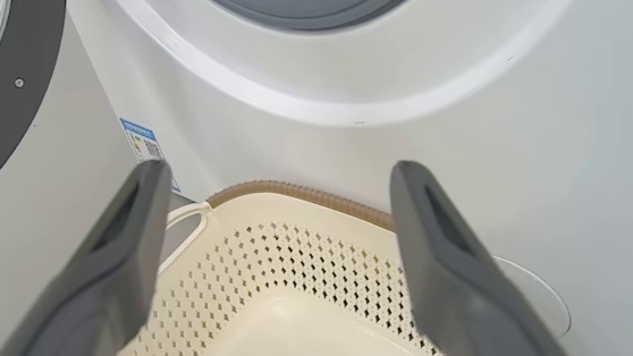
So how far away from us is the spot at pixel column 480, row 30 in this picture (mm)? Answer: about 354 mm
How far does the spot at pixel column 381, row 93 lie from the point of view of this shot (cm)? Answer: about 43.7 cm
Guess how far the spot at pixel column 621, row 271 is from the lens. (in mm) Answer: about 402 mm
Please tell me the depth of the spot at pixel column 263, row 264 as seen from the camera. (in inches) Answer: about 24.0 in
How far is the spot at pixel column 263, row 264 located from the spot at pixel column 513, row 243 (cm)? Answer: about 26.9 cm
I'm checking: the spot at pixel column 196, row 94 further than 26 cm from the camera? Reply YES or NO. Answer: YES
